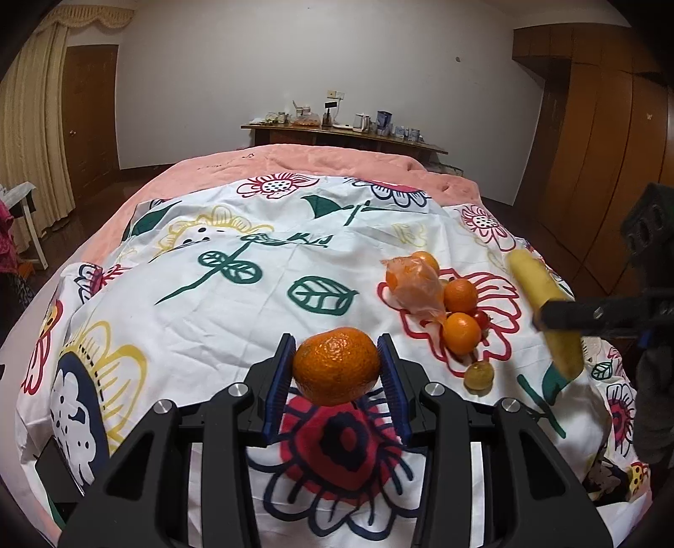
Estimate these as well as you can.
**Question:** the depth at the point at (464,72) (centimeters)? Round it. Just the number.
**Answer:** 195

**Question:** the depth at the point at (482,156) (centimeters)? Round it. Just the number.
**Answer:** 257

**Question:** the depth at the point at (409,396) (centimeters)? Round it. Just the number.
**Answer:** 8

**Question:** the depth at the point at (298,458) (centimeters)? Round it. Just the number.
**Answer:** 12

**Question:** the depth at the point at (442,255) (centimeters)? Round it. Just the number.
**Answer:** 35

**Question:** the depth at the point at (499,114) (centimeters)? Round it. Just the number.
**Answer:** 219

